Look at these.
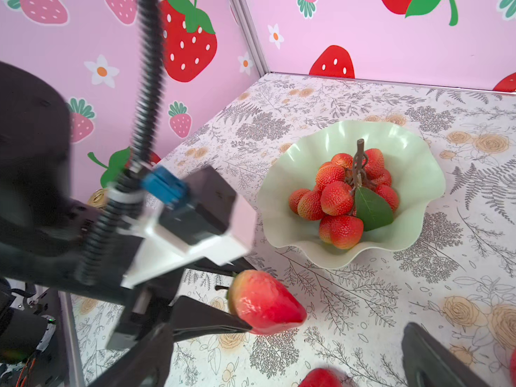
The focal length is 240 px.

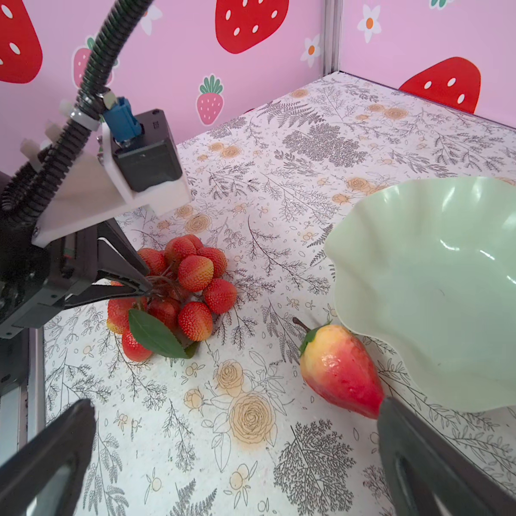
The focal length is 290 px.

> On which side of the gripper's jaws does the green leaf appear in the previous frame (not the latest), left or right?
right
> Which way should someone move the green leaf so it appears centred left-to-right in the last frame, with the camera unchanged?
right
